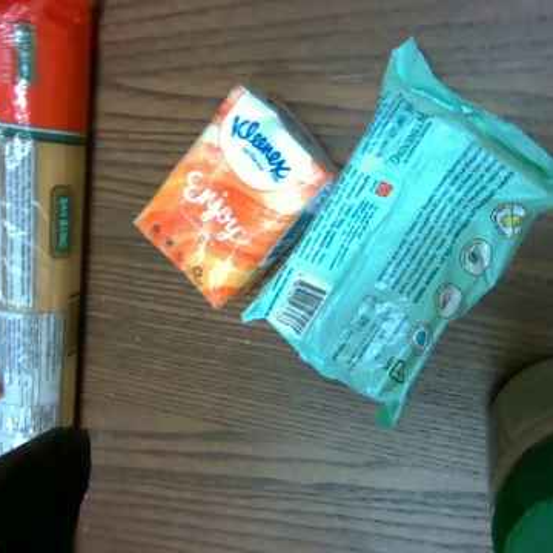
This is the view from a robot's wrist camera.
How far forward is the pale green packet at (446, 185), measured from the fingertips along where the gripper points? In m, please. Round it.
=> 0.10 metres.
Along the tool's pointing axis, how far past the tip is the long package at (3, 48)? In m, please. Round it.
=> 0.15 metres.
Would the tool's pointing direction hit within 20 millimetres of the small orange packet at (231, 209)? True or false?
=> False.
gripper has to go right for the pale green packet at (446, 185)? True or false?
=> True.
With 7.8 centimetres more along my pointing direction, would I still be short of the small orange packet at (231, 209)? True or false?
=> True.
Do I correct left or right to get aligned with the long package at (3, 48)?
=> Left.
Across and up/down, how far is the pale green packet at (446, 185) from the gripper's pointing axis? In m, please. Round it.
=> Right by 0.04 metres, up by 0.03 metres.
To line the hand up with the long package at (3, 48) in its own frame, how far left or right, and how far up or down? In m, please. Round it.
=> Left by 0.13 metres, up by 0.07 metres.
